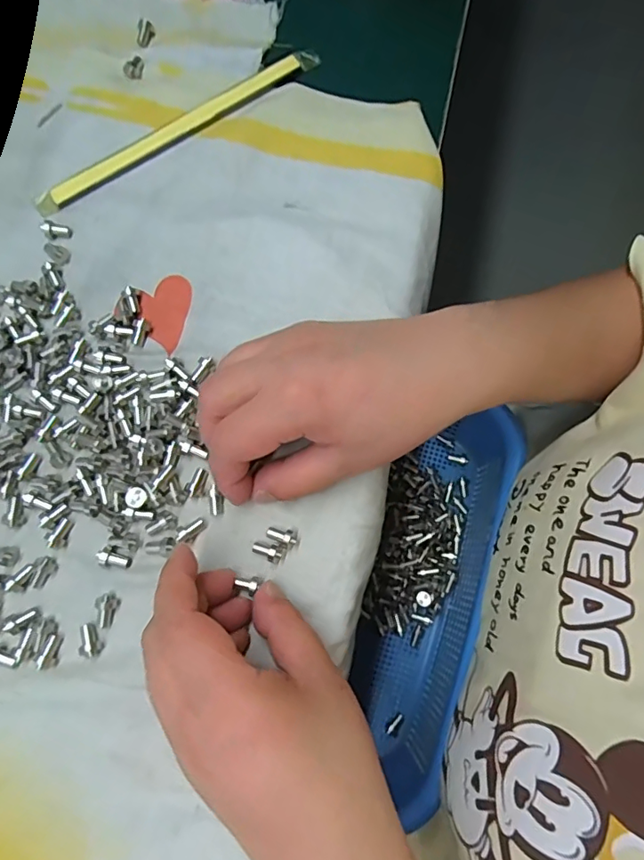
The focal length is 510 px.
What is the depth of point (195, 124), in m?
0.314
